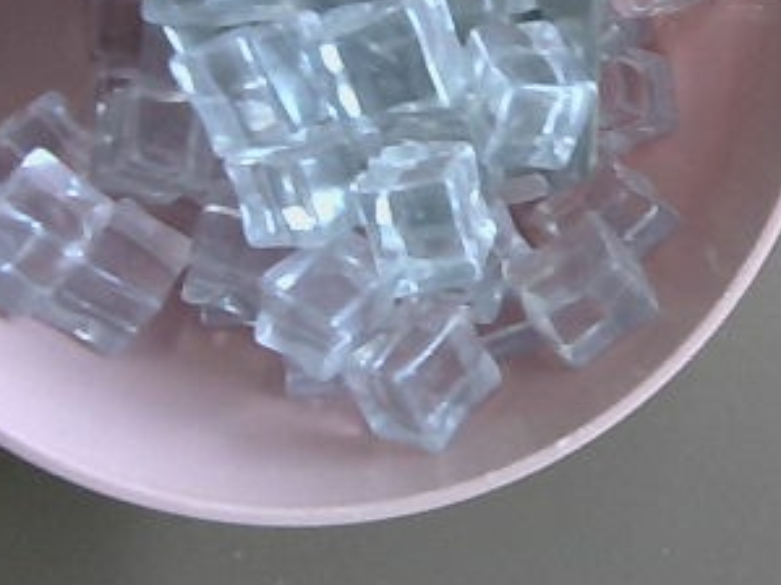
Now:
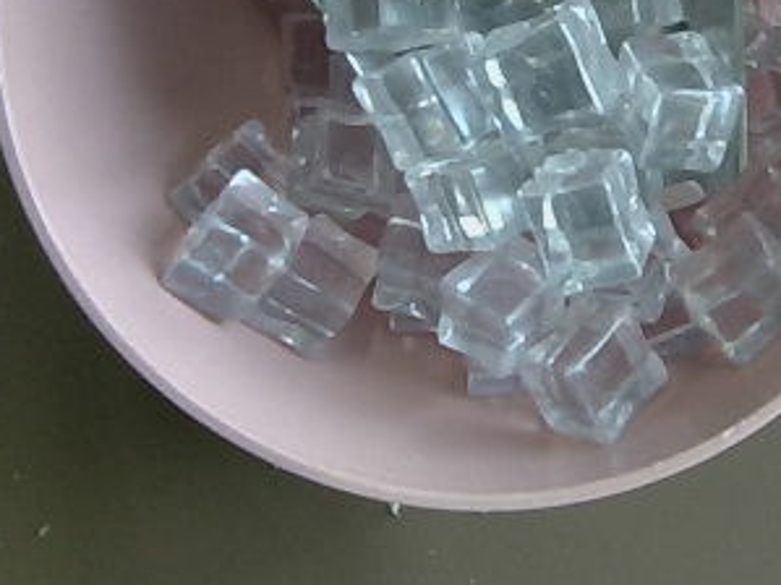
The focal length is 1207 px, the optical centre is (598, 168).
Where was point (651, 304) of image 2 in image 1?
[487, 303]
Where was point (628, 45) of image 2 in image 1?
[476, 33]
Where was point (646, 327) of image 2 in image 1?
[481, 327]
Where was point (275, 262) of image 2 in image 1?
[72, 253]
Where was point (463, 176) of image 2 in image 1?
[291, 165]
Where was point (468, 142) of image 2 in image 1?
[298, 130]
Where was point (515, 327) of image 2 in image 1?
[341, 328]
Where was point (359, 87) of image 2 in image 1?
[177, 65]
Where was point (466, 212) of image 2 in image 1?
[292, 204]
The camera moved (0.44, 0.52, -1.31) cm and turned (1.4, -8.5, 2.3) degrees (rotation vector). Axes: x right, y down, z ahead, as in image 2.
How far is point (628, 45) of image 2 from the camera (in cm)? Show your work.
Match in image 1: (476, 33)
Lens distortion: small
Without the rotation = (476, 33) rotated by (-1.4, 8.5, -2.3) degrees = (651, 65)
Disparity in x = 651 - 628 = 23 px
Pixels from centre = 651 - 598 = 53 px
Depth = (focal length · move right - pixels from centre · move ahead) / disparity = (1207 · 0.44 - 53 · (-1.31)) / 23 = (531.08 - (-69.43)) / 23 = 600.51 / 23 = 26.1 cm
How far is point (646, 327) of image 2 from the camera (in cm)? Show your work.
Match in image 1: (481, 327)
Lens distortion: small
Without the rotation = (481, 327) rotated by (-1.4, 8.5, -2.3) degrees = (667, 358)
Disparity in y = 358 - 327 = 31 px
Pixels from centre = 358 - 168 = 190 px
Depth = (focal length · move down - pixels from centre · move ahead) / disparity = (1207 · 0.52 - 190 · (-1.31)) / 31 = (627.64 - (-248.9)) / 31 = 876.54 / 31 = 28.3 cm
